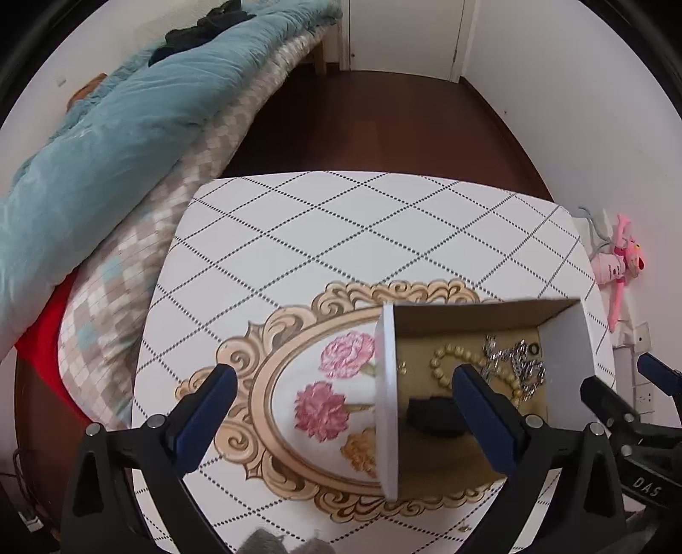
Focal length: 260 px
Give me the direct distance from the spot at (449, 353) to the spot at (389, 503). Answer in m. 0.137
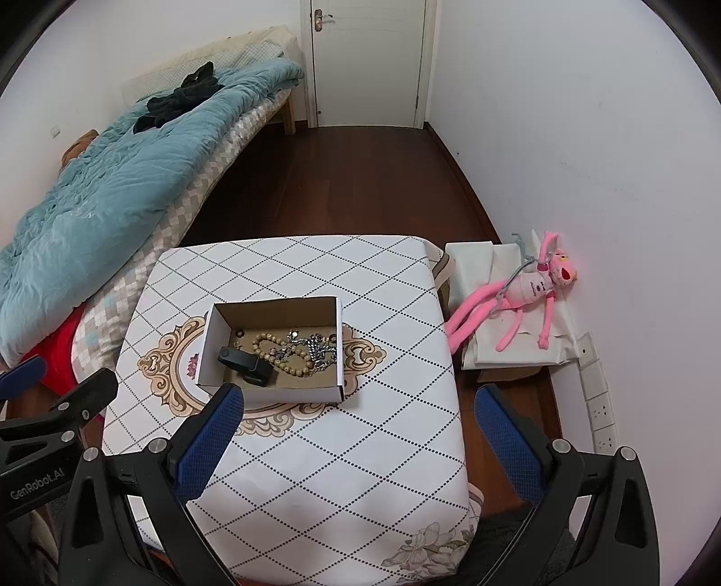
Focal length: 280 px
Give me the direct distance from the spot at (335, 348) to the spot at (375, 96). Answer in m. 2.095
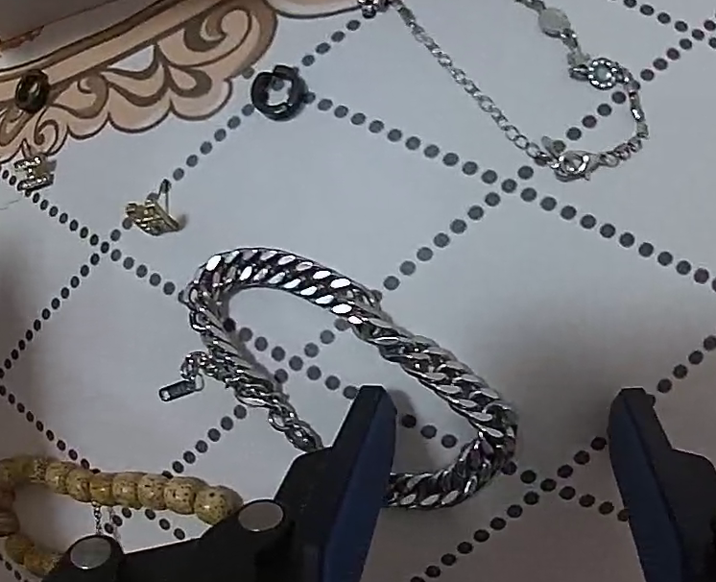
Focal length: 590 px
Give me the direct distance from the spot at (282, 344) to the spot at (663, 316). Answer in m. 0.086
